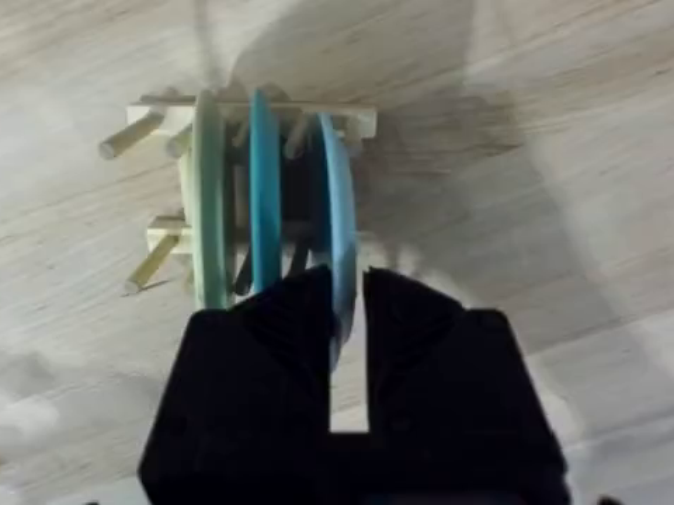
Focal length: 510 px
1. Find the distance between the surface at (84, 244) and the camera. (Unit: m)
0.309 m
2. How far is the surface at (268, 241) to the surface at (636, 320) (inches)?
10.0 in
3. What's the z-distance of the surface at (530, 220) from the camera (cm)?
29.5 cm
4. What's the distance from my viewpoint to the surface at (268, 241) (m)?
0.194 m
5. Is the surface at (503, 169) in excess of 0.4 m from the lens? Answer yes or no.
no
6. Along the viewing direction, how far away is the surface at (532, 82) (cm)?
26.3 cm
